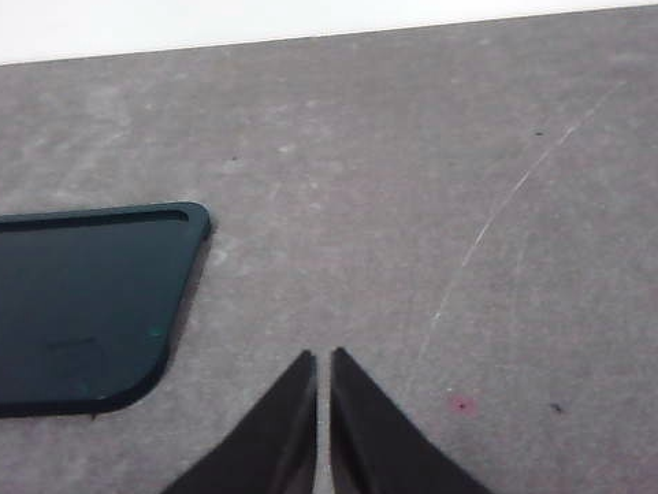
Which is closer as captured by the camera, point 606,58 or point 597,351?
point 597,351

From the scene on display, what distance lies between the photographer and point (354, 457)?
8.9 cm

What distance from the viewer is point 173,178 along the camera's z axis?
0.445 meters

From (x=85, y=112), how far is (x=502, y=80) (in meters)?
0.378

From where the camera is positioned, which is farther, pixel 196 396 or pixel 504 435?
pixel 196 396

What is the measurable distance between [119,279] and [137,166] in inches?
5.83

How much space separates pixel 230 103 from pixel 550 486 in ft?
1.392

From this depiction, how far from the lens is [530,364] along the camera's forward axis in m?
0.273

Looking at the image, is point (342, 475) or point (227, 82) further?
point (227, 82)

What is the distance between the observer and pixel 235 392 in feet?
0.902

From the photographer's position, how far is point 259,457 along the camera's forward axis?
0.271ft

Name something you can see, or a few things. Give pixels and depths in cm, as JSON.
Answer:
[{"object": "flat dark tray", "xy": [23, 308], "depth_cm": 33.3}]

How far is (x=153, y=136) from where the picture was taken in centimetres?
51.0

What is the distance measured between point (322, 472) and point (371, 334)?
3.00 inches

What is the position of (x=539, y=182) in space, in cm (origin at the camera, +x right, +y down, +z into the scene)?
(13.4, -4.1, 39.4)

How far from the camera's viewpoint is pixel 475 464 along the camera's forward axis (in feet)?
0.772

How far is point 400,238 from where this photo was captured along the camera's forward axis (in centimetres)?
35.7

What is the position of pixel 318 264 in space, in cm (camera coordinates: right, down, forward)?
(-0.6, 1.0, 34.5)
